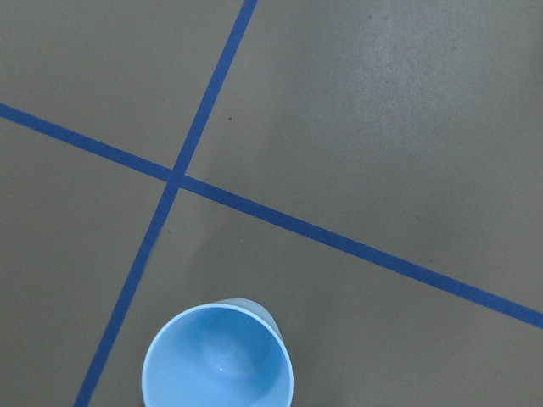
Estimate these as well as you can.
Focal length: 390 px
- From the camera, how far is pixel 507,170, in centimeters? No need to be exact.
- It's about 28 cm away.
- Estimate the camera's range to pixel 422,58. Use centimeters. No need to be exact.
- Close to 29 cm.
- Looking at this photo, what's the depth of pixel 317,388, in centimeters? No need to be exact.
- Estimated at 27 cm.
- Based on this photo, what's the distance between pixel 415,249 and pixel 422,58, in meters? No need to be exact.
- Around 0.14 m, point to point.
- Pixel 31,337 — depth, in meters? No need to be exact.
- Its depth is about 0.29 m.
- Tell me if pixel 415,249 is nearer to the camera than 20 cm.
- no
